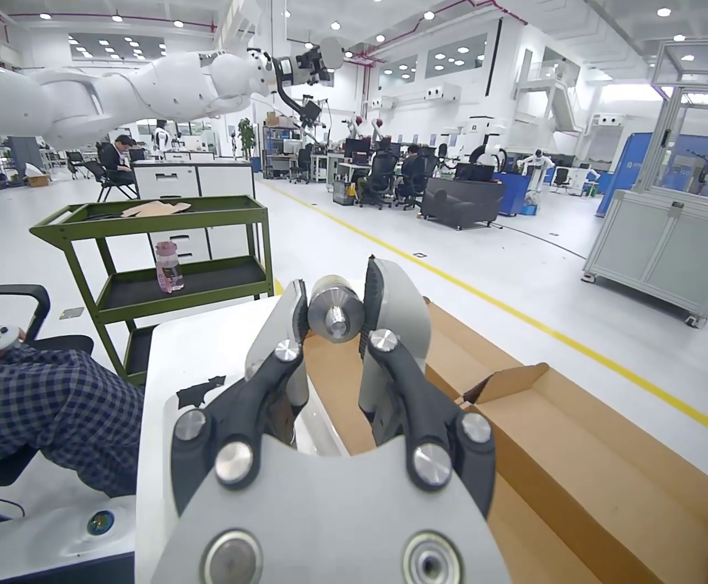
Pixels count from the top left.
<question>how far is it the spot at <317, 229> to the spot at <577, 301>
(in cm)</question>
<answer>266.0 centimetres.</answer>
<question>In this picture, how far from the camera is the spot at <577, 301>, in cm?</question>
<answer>188.2 centimetres.</answer>
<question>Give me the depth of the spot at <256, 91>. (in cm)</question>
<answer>55.4 centimetres.</answer>
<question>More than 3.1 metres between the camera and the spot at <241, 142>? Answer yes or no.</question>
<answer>Yes.</answer>
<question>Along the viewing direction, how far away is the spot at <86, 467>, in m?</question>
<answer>0.527 metres.</answer>
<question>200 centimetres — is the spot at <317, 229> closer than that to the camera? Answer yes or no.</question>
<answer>No.</answer>
